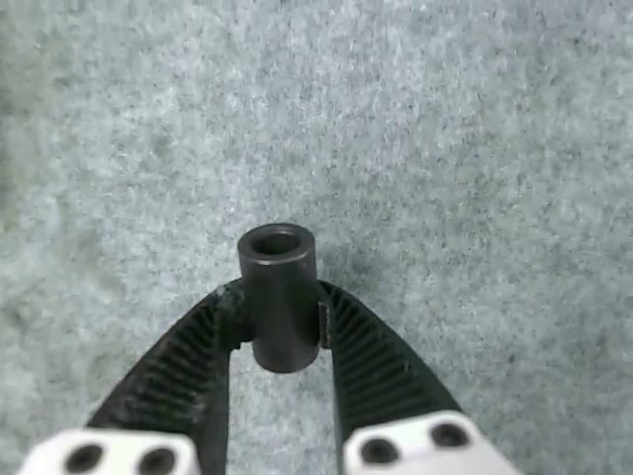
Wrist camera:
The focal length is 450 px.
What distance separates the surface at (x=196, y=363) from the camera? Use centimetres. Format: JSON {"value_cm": 10}
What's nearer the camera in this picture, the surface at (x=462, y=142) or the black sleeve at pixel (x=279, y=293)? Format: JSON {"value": "black sleeve at pixel (x=279, y=293)"}
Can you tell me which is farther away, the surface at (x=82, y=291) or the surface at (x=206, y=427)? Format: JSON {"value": "surface at (x=82, y=291)"}
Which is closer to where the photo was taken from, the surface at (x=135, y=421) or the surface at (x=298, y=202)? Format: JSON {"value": "surface at (x=135, y=421)"}
